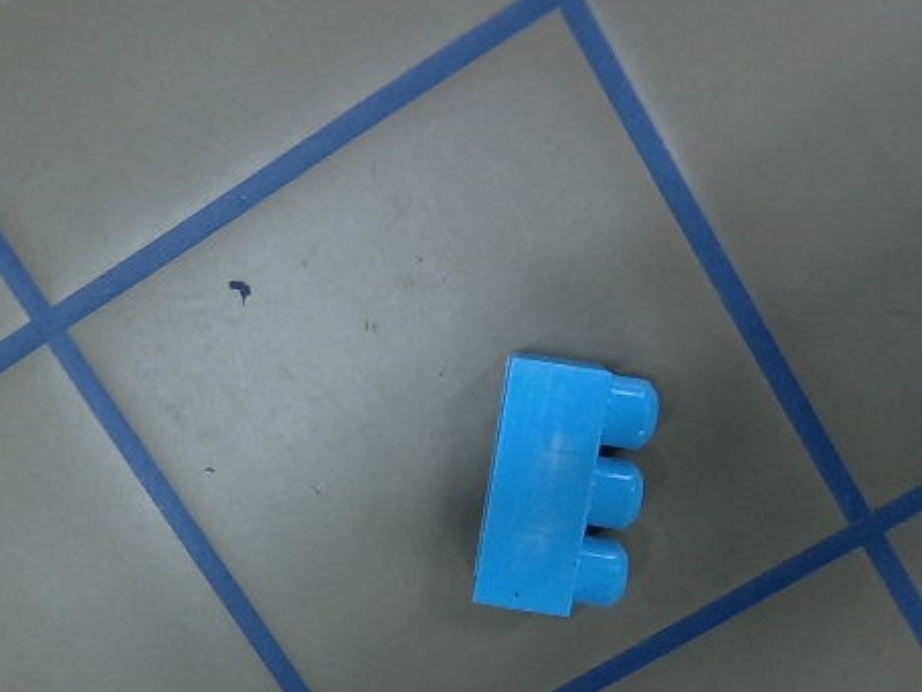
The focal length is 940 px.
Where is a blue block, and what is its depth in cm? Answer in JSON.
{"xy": [569, 411], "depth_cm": 34.4}
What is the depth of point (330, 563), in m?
0.390
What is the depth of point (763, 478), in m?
0.378
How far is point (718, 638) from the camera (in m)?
0.391
